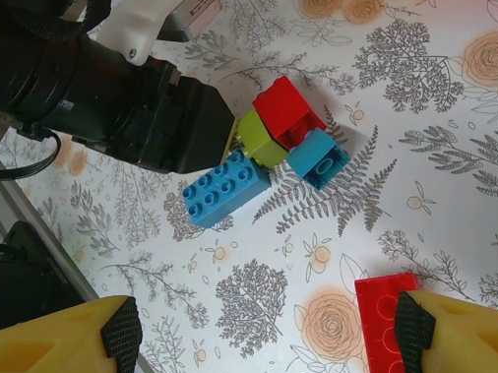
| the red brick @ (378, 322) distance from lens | 20 centimeters. |
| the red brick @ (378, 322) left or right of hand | Right. |
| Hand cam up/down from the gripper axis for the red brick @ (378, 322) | Down. |
